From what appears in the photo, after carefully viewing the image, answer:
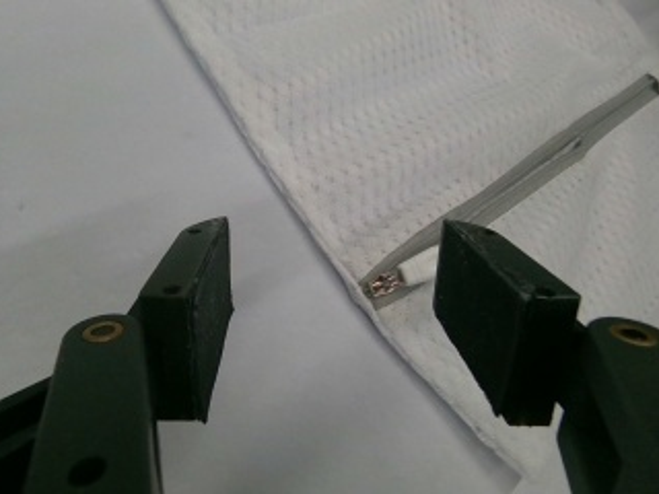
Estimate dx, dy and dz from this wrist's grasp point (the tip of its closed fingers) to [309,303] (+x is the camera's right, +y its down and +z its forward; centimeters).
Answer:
(-0.7, 1.7, 3.8)

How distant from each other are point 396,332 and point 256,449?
6.1 centimetres

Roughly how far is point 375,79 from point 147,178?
0.108 meters

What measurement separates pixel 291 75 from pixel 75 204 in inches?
3.75

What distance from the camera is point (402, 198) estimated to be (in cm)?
17.9

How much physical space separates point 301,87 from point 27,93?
96 millimetres

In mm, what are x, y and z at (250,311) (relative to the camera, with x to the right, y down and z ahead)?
(-25, 21, 141)

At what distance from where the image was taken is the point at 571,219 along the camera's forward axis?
0.218 metres

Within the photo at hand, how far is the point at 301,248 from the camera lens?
156mm

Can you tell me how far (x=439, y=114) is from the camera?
20.4cm

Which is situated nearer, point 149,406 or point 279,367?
point 149,406

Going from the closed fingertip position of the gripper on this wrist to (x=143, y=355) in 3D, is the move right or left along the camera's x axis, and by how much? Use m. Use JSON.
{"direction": "left", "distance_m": 0.028}

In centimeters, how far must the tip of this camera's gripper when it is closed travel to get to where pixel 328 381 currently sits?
5.2

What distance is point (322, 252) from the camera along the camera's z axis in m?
0.158

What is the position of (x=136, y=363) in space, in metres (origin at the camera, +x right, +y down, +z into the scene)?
(-0.028, 0.017, 0.062)

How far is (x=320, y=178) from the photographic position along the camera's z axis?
6.58 inches

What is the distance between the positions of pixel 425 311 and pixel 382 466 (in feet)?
0.178

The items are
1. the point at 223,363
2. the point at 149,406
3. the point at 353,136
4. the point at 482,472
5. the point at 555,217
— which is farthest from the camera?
the point at 555,217

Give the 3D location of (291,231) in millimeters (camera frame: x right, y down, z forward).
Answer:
(-14, -5, 156)

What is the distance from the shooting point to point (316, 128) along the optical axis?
173mm

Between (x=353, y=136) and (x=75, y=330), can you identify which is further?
(x=353, y=136)

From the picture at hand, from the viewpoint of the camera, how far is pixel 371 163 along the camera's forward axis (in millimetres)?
178

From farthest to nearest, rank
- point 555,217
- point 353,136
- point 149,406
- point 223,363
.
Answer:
point 555,217 > point 353,136 > point 223,363 > point 149,406

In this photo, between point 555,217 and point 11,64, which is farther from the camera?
point 555,217

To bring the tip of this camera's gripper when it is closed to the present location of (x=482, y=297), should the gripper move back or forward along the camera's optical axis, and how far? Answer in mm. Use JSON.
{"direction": "back", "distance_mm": 25}

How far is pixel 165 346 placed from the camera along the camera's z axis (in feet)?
0.238

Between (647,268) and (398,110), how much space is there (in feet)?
0.483
